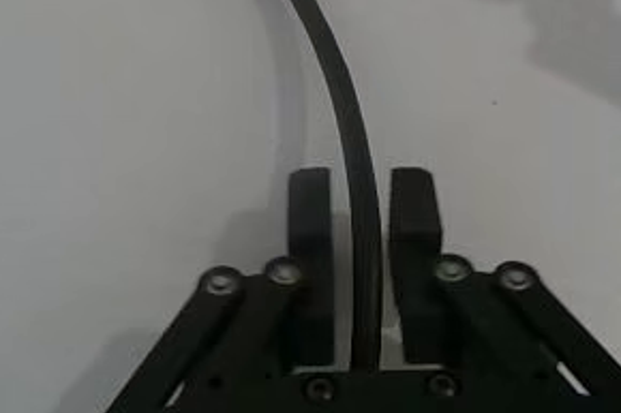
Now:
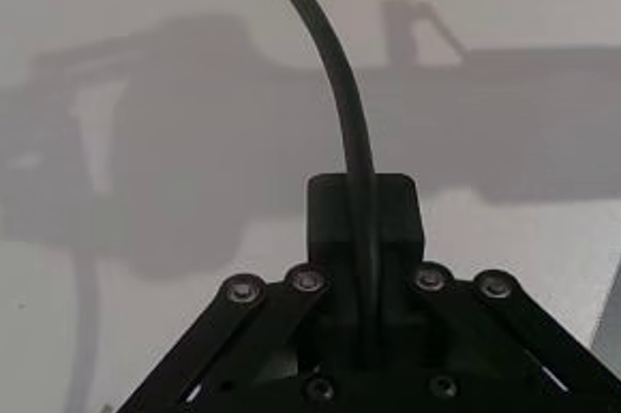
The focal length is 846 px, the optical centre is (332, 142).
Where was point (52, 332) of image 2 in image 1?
out of view
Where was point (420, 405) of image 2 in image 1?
on the gripper
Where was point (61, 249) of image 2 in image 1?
hidden
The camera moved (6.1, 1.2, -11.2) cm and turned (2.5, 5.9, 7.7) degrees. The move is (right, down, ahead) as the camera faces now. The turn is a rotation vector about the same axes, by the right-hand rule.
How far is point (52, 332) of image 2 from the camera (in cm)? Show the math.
In image 1: out of view, so can't triangulate
Depth by eye: about 27.8 cm
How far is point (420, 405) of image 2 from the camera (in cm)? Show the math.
In image 1: it moves with the camera, so can't triangulate
Depth by eye: about 10.8 cm
